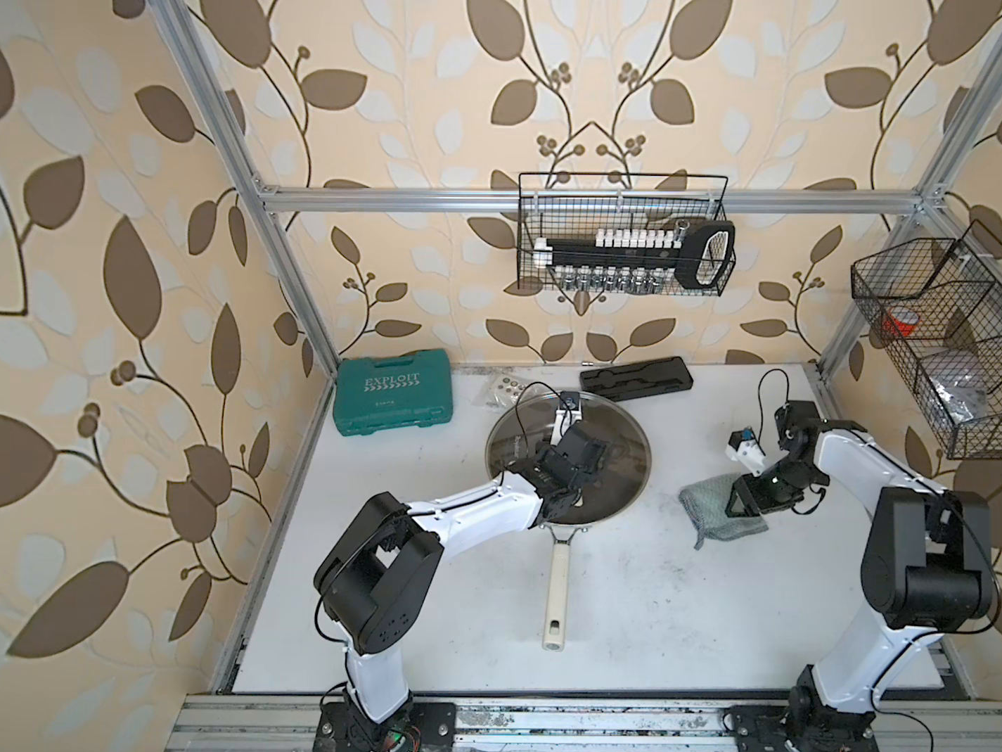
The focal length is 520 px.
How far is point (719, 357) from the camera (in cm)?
125.2
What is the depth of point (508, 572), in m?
0.91
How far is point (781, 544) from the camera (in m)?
0.95
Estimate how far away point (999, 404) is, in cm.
75.0
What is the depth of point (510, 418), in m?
1.02
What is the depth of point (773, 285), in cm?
109.7
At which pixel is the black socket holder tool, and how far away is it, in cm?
(695, 255), 85.1 cm
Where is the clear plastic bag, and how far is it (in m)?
(964, 396), 0.737 m
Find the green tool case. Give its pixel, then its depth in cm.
(414, 386), 112.5 cm
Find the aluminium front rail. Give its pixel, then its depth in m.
(212, 731), 0.765 m
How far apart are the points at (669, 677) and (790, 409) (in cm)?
46.1
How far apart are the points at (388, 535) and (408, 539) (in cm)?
2.3
